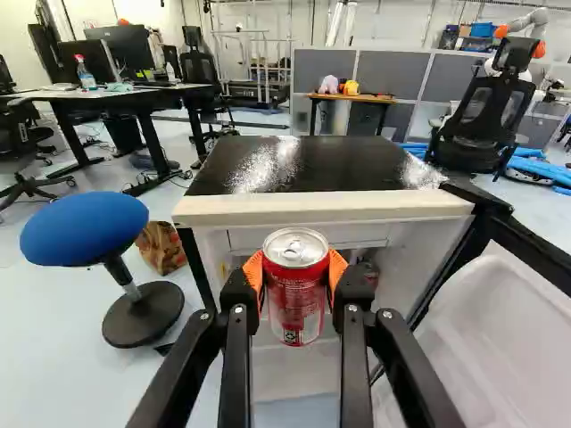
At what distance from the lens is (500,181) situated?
7.789ft

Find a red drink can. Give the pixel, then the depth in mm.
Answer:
[296, 308], 173 mm

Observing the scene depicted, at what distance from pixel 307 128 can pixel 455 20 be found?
6.051 metres

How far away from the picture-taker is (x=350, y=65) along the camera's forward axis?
8.634ft

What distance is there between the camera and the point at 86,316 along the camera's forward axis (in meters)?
0.974

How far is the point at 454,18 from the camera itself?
5441mm

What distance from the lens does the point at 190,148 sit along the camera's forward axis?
3.000 m

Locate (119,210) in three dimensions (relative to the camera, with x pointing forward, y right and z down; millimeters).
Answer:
(644, -531, -38)

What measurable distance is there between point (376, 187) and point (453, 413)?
12.37 inches

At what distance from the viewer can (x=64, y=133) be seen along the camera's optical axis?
82.71 inches

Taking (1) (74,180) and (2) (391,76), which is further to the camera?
(2) (391,76)

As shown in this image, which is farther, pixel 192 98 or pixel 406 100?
pixel 406 100

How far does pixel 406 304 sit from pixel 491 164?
5.651 feet

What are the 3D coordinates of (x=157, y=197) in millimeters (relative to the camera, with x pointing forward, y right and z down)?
(1863, -1199, -226)

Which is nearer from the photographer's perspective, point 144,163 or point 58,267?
point 58,267

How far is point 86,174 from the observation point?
2.270 meters

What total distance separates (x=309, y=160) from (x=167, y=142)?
3.554m

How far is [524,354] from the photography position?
259mm
